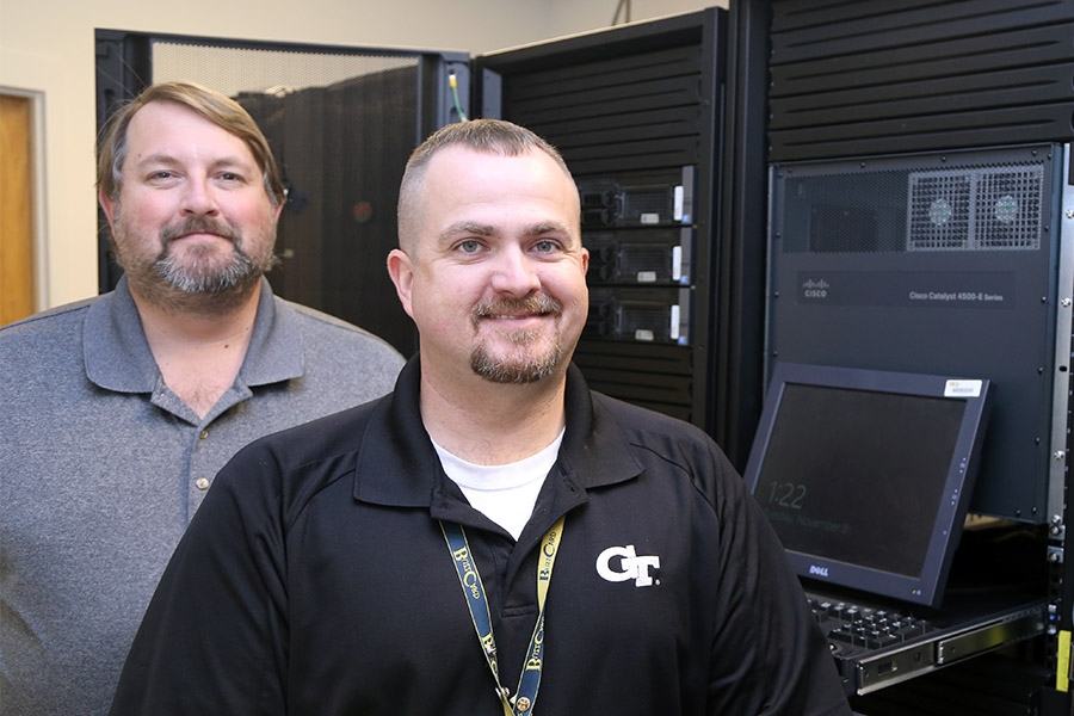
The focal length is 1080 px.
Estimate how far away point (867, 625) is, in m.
1.591
